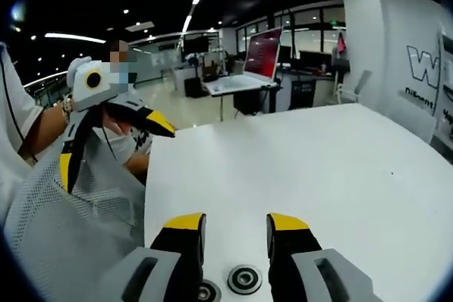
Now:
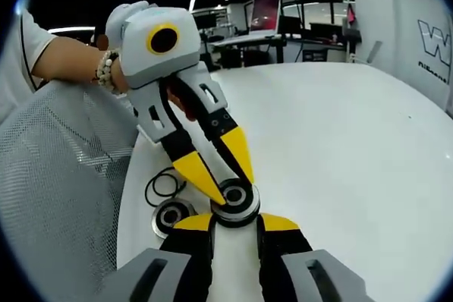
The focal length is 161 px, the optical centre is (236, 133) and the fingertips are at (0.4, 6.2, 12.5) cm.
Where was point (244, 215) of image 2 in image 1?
[253, 290]
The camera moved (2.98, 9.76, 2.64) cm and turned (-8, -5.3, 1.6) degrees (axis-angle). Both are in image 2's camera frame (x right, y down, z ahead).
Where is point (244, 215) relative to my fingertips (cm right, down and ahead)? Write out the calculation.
In image 1: (253, 290)
Lens distortion: too large to triangulate
Estimated depth ≈ 11.1 cm
Right of the camera ≈ 0.6 cm
Down from the camera ≈ 6.3 cm
From the fingertips = (right, down, depth) − fingertips = (0.6, 6.3, 11.1) − (0.4, 6.2, 12.5) = (0.2, 0.1, -1.4) cm
If I closed now, would that point be between the fingertips? yes
